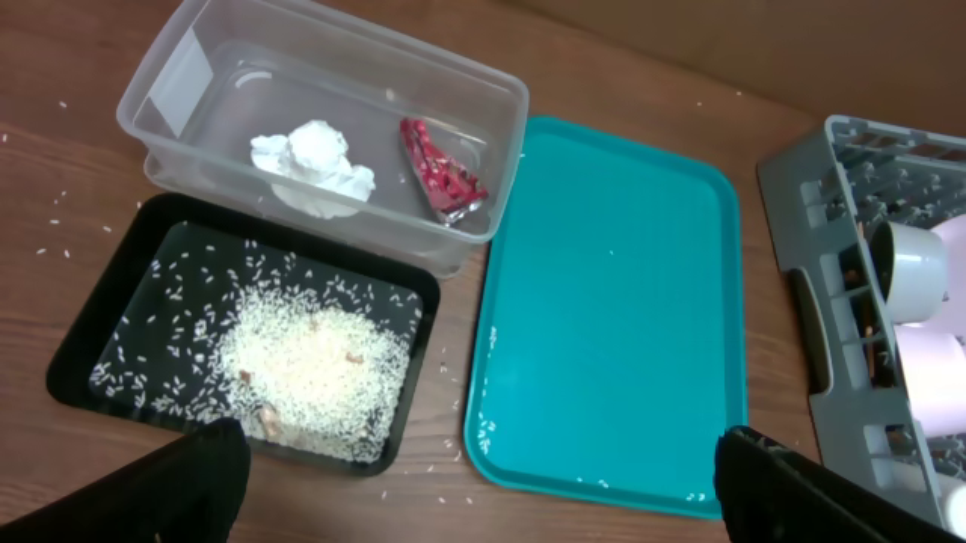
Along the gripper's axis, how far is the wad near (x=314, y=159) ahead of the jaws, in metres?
Something like 0.392 metres.
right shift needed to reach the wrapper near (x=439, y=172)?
No
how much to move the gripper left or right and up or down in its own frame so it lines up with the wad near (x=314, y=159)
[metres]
The gripper should go 0.161 metres left and 0.035 metres down.
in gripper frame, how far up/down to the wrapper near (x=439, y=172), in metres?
Move 0.059 metres down.
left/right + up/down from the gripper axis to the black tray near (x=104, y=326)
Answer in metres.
Shift 0.311 metres left and 0.142 metres down.
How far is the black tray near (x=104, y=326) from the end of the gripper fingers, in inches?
17.1 inches.
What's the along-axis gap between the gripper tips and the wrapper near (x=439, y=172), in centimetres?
Roughly 43.5 centimetres ahead of the tips.
